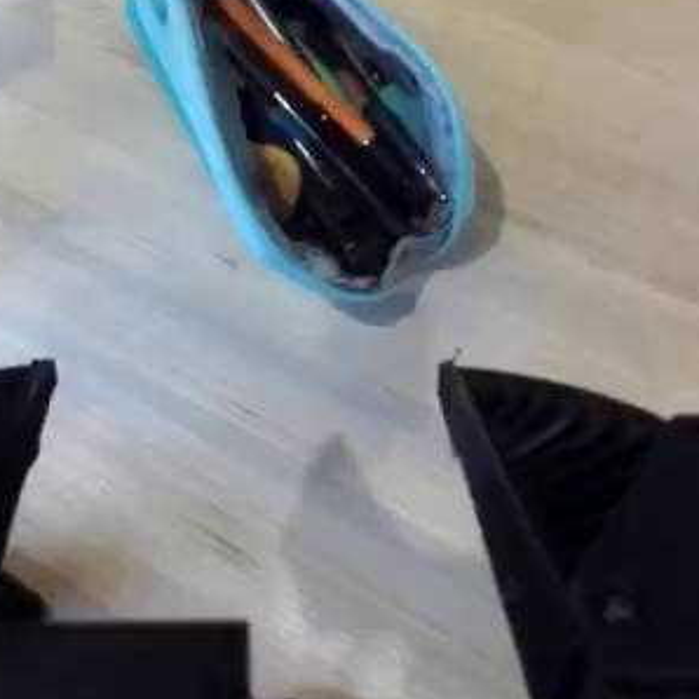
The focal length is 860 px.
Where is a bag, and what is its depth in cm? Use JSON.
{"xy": [308, 92], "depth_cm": 39.3}
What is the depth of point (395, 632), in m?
0.39
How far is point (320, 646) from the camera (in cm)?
40.0
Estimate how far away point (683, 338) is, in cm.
37.6
